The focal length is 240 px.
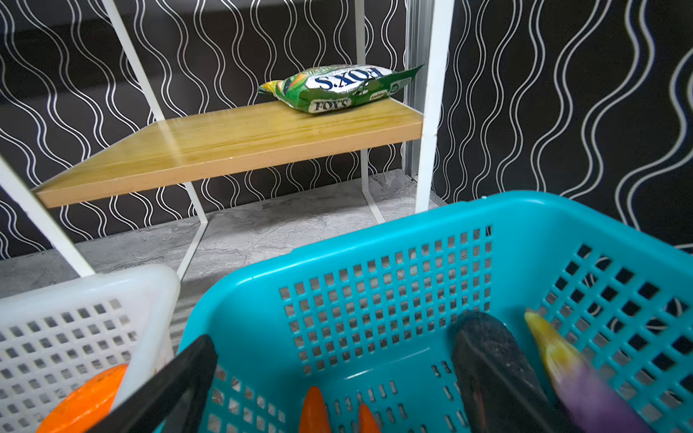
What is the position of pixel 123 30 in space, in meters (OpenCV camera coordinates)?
(-0.241, -0.194, 0.277)

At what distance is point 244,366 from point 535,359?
0.196 metres

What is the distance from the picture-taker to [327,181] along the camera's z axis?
0.500m

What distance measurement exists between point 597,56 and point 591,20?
0.027 metres

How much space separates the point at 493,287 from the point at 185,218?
46.8 centimetres

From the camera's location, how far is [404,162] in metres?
0.509

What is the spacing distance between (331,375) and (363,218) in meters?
0.219

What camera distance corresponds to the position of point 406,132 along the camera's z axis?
0.177m

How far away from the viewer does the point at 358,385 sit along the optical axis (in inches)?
7.36

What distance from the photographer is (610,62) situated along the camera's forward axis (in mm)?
185

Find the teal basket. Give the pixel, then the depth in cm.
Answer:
[375,280], 17.7 cm

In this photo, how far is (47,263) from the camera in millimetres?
381

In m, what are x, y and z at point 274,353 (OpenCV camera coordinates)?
(-0.041, 0.092, 0.167)

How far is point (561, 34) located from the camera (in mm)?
215

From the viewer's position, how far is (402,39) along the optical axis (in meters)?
0.420

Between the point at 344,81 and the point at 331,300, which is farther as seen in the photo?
the point at 344,81

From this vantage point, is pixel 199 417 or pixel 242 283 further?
pixel 242 283

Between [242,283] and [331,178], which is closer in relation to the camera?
[242,283]
